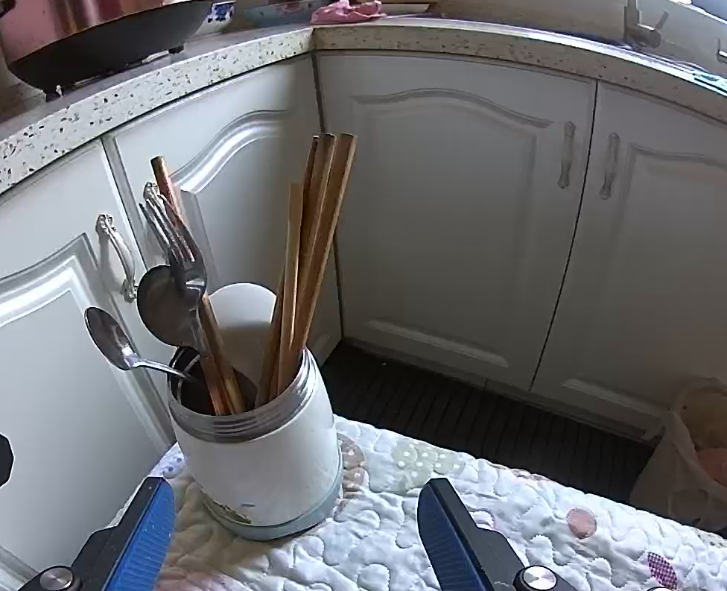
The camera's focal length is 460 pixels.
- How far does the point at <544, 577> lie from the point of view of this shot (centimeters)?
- I'd say 7.2 centimeters.
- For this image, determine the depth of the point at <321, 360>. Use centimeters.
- I'd say 104.2 centimeters.
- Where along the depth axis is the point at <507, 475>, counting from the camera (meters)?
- It's about 0.313 meters away.
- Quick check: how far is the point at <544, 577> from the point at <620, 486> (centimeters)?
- The distance is about 95.7 centimeters.
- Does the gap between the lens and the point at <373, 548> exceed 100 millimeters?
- Yes
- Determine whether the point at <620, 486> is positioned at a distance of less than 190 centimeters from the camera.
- Yes
